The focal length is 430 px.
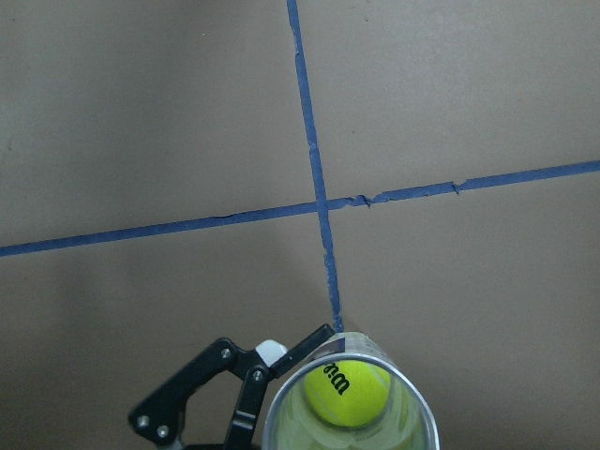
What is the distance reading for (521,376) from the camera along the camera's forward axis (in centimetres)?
37.7

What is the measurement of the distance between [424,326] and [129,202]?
31.1cm

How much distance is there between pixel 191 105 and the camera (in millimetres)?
450

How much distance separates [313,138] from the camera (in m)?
0.432

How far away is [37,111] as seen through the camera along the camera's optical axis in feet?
1.530

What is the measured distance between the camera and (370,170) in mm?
421

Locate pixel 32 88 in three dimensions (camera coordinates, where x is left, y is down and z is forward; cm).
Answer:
(29.3, -14.7, 47.1)

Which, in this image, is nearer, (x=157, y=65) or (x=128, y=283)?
(x=128, y=283)

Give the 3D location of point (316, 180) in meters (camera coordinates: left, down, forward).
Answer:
(-0.015, -0.042, 0.424)

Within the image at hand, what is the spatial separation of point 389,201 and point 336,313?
0.118 m

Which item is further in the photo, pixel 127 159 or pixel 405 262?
pixel 127 159

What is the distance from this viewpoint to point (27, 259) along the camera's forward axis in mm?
440

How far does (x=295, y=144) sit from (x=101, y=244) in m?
0.219

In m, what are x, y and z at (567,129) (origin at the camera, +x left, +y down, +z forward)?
(-0.251, -0.089, 0.408)

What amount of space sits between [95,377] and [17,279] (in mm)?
130

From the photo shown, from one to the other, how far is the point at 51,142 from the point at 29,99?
2.31 inches

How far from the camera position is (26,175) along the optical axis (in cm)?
45.5

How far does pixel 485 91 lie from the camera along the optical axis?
0.422m

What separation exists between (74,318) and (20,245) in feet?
0.323

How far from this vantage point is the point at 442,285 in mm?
396

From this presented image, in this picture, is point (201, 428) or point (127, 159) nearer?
point (201, 428)
